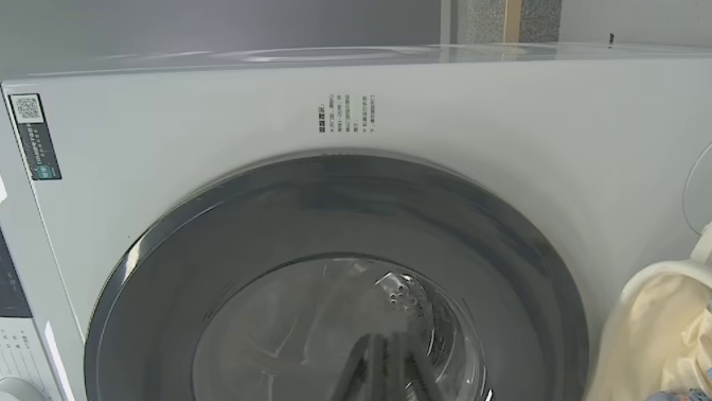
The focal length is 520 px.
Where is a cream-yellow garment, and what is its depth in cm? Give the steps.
Location: (700, 355)
Edges: (691, 389), (697, 317)
Size in pixels = √((697 - 691)² + (389 - 317)²) = 72 px
Actual size ≈ 6.6 cm
Distance from the camera = focal length · actual size / size in pixels = 520 · 6.6 / 72 = 47.7 cm
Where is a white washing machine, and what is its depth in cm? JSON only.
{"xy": [196, 212], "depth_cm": 39.1}
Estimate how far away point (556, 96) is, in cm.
42.7
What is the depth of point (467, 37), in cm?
117.5
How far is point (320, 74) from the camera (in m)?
0.399
